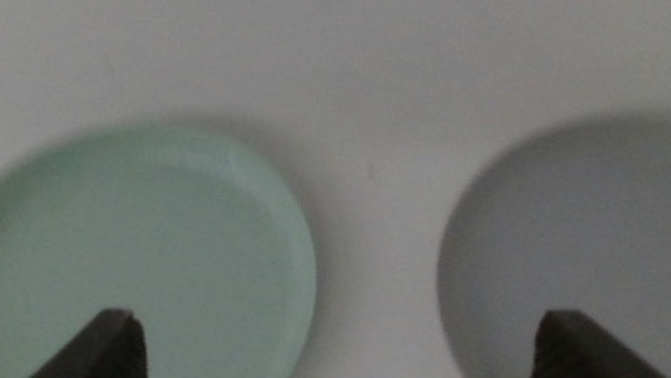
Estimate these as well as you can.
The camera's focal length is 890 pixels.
Q1. Can you tell how far the green bowl at pixel 115,294 is from the camera?
A: 41.9 cm
B: 170.5 cm
C: 84.5 cm
D: 344.1 cm
A1. A

Q2. Quick one: depth of the point at 488,73?
A: 98.6 cm
B: 47.5 cm
A2. B

Q3. Report the point-to-point distance between the grey bowl at pixel 666,292 and the green bowl at pixel 115,294.
A: 15.9 cm
B: 24.9 cm
A3. B

Q4. is the point at 449,172 closer than 20 cm to the camera
A: Yes
B: No
A4. B

Q5. Estimate the distance between the camera and the point at 447,126.
A: 23.0 cm
B: 45.8 cm
C: 91.1 cm
A5. B

Q6. Camera-to-grey bowl at pixel 666,292 range?
A: 23.6 cm
B: 40.4 cm
C: 69.0 cm
A6. B

Q7. Quick one: the point at 660,103 or the point at 660,359, which is farther out from the camera?
A: the point at 660,359
B: the point at 660,103
A7. B

